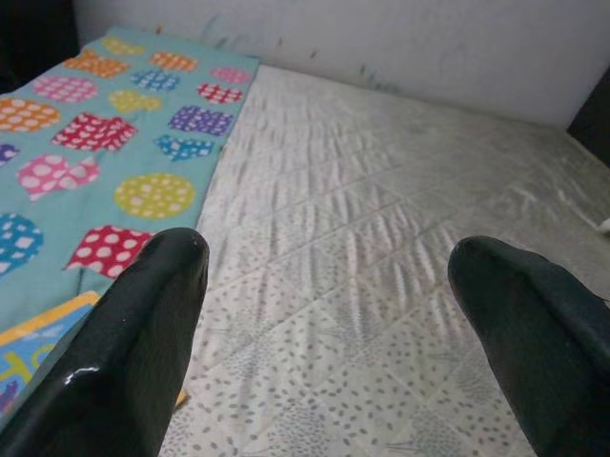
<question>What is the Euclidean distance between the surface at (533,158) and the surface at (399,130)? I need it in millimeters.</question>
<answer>Straight-line distance, the surface at (533,158) to the surface at (399,130): 440 mm.</answer>
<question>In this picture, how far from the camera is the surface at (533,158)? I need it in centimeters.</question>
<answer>Relative to the camera, the surface at (533,158) sits at a depth of 119.3 cm.</answer>
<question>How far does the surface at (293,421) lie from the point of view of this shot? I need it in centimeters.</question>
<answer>The distance from the camera to the surface at (293,421) is 41.4 cm.</answer>
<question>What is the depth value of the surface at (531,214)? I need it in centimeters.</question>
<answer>The surface at (531,214) has a depth from the camera of 90.8 cm.</answer>
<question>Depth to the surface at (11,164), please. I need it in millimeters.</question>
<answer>The distance from the camera to the surface at (11,164) is 631 mm.</answer>
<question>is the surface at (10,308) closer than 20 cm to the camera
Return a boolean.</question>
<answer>False</answer>
